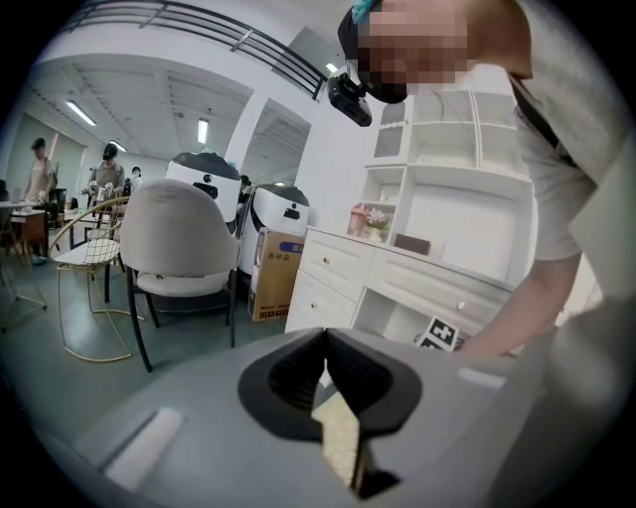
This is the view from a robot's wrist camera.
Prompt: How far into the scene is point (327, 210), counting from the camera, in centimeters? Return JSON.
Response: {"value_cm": 153.8}

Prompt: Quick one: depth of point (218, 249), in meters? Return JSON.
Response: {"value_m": 0.433}

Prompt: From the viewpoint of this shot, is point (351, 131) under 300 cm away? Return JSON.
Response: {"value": true}

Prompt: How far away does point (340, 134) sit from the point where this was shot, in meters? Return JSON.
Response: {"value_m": 1.461}

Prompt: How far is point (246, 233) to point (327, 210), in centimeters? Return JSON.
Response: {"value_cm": 82.6}

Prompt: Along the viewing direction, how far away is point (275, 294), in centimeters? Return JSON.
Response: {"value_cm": 105.1}

